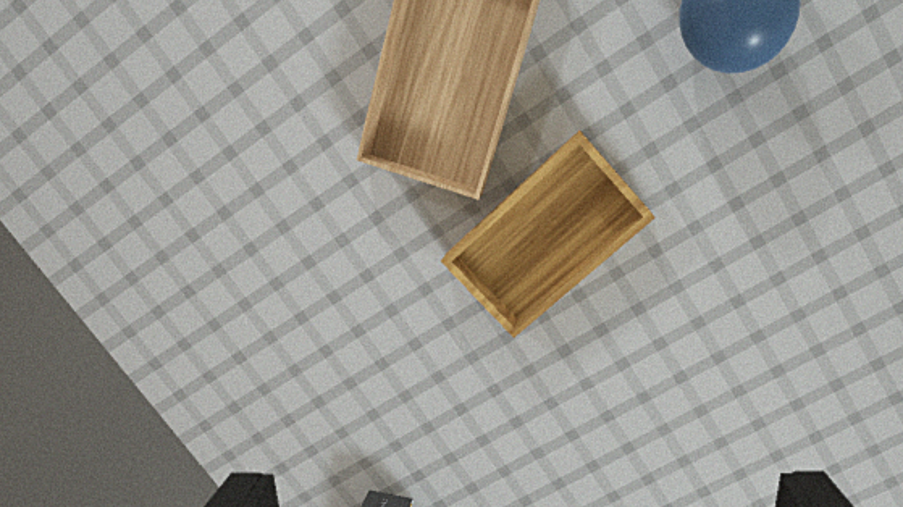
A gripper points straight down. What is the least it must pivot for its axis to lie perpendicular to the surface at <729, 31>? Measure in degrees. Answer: 30 deg
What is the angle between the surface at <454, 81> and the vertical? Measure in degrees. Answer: 90 deg
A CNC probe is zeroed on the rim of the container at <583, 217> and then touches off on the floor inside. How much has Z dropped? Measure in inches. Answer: 0.7 in
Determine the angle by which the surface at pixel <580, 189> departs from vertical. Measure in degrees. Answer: 90 deg
